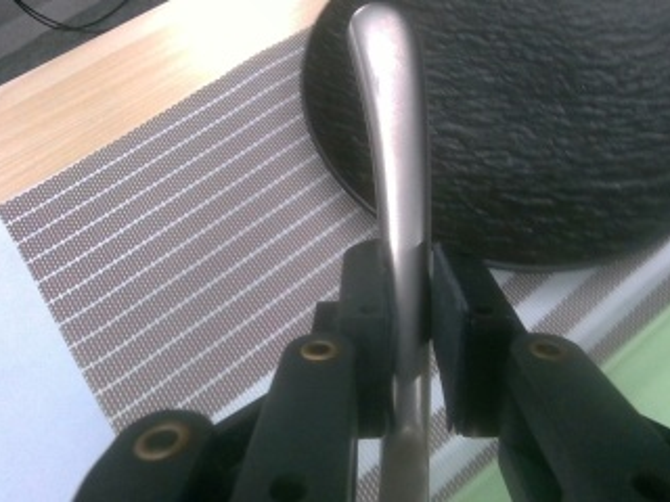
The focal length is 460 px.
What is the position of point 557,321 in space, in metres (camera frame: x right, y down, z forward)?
(0.099, 0.031, 0.195)

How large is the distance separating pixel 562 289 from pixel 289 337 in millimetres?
124

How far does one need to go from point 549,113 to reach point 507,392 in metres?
0.196

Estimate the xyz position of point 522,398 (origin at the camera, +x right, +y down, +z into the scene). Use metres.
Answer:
(0.027, 0.021, 0.063)

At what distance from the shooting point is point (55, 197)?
0.777 ft

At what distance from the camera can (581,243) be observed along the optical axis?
188 millimetres

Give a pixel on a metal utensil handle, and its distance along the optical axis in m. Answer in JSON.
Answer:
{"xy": [396, 197], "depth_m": 0.094}

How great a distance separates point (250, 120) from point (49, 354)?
5.74 inches

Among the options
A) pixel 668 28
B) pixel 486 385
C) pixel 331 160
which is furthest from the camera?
pixel 668 28

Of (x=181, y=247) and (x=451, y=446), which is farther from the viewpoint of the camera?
(x=181, y=247)

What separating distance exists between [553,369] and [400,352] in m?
0.032

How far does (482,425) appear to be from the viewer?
0.251 ft

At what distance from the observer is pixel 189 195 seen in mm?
232

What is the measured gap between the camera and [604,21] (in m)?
0.238

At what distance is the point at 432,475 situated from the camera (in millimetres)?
177

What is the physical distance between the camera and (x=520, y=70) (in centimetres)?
23.4

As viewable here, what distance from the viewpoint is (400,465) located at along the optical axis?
0.086 meters

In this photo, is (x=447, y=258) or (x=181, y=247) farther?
(x=181, y=247)
